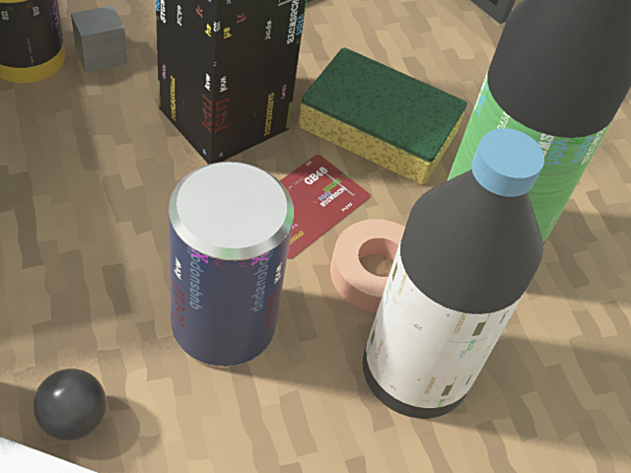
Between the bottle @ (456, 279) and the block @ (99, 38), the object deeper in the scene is the block.
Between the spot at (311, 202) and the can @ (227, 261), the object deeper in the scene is the spot at (311, 202).
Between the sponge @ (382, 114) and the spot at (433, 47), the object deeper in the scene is the spot at (433, 47).
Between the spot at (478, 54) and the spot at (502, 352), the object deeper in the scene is the spot at (478, 54).
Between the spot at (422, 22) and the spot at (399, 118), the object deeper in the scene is the spot at (422, 22).
